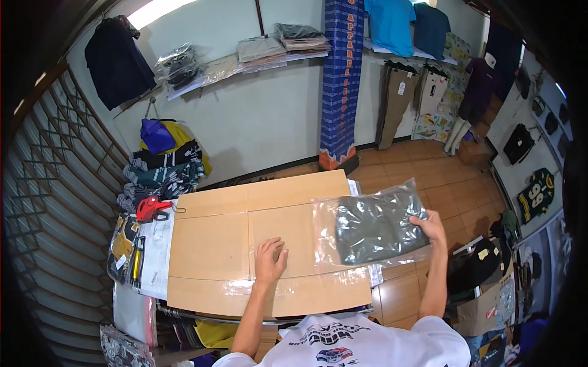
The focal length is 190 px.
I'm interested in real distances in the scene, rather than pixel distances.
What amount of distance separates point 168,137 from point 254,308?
1345 mm

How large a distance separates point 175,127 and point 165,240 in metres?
1.003

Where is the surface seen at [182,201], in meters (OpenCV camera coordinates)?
(-0.490, 0.059, 0.749)

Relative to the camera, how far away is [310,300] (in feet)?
1.643

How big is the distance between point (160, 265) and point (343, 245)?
73.2cm

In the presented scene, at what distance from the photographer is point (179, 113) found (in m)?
1.353

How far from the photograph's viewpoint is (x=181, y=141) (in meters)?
1.345

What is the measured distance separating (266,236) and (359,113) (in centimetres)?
154.5

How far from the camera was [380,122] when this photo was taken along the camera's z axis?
1.651 meters

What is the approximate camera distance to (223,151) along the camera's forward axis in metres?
1.750

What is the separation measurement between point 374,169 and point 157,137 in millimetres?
1993

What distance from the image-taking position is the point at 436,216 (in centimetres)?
43.1

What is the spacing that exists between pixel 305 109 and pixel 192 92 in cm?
100.9

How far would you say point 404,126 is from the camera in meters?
1.851

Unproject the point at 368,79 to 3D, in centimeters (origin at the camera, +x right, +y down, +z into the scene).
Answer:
(72.4, -101.4, 143.1)

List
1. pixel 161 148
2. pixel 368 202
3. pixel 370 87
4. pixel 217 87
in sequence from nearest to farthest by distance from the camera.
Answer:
pixel 368 202, pixel 161 148, pixel 217 87, pixel 370 87

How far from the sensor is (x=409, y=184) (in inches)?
20.90

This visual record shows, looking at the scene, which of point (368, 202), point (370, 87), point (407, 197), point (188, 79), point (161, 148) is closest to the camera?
point (407, 197)

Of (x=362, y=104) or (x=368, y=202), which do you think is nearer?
(x=368, y=202)

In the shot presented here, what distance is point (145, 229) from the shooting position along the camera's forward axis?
0.698 meters

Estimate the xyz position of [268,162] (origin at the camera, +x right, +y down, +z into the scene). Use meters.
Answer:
(-0.236, -0.274, 1.968)

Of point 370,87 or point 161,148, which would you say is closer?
point 161,148
